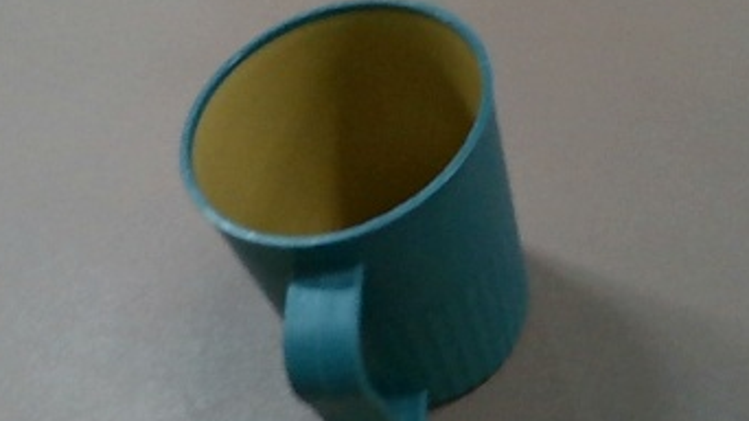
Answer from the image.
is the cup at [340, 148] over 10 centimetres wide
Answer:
no
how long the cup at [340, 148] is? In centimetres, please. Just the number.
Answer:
12.1
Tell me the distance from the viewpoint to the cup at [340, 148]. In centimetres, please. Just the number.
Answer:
27.7
